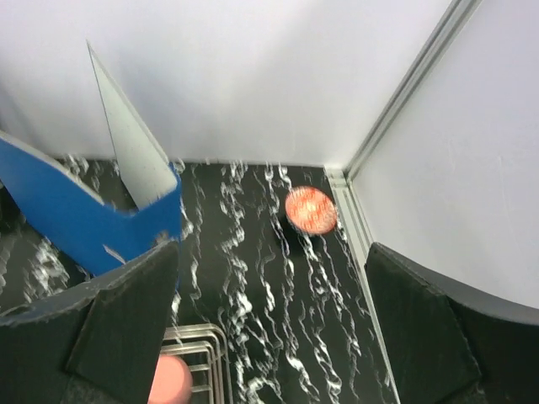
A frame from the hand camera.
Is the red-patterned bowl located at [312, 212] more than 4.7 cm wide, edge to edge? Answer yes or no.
Yes.
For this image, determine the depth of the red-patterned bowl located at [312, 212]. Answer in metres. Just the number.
0.757
